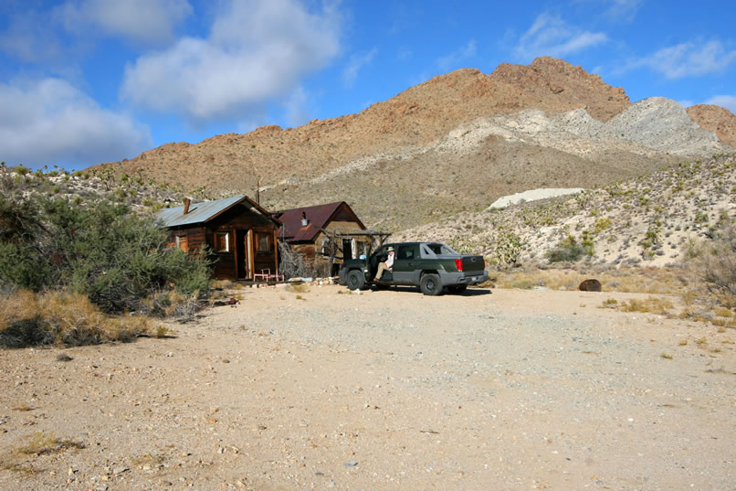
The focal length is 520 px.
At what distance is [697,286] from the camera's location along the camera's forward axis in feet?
52.5

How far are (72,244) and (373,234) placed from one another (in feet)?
53.1

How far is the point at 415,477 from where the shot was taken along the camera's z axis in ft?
14.0

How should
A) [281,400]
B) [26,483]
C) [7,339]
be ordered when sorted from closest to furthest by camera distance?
[26,483]
[281,400]
[7,339]

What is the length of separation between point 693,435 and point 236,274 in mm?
20155

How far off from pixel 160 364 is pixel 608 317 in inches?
393

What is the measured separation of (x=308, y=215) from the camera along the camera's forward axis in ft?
96.1

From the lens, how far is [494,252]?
34.3 meters

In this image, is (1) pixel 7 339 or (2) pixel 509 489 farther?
(1) pixel 7 339

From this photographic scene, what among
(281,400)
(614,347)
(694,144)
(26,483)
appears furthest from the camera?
(694,144)

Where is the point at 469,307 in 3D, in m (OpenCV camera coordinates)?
(2.85, 1.74, 14.67)

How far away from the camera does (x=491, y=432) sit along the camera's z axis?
5.30m

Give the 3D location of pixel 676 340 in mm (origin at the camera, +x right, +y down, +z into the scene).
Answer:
(5755, 1773, 9773)

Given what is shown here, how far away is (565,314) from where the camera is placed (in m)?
13.2

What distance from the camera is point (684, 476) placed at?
14.0ft

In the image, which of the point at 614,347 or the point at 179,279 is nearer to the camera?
the point at 614,347

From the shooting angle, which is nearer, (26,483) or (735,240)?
(26,483)

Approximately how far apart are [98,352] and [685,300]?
1394 centimetres

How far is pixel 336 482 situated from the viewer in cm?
411

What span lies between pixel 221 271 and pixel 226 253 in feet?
2.82

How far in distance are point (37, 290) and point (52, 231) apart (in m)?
2.59

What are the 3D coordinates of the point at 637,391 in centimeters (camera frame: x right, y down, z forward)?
(343, 186, 666)

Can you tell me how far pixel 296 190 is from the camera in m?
74.6
